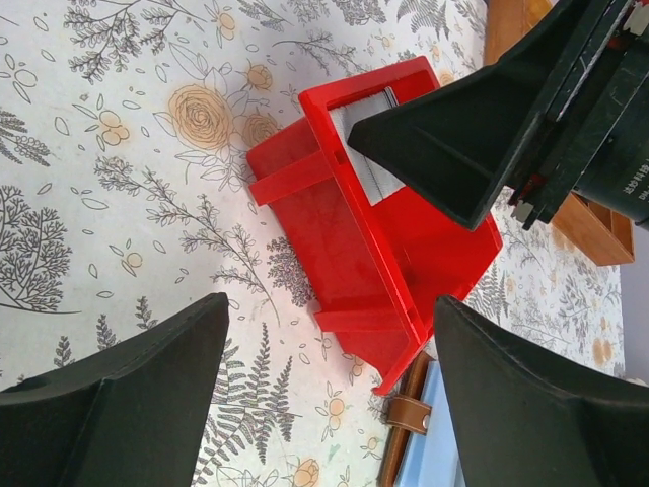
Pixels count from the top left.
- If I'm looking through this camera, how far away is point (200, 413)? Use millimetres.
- Roughly 121 mm.
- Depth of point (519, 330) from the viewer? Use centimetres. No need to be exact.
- Roughly 46 cm.
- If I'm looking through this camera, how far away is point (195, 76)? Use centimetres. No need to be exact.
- Roughly 26 cm.
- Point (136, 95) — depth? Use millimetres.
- Roughly 231 mm.
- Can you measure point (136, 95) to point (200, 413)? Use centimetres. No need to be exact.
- Roughly 18 cm.
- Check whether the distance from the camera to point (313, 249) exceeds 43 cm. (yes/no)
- No.
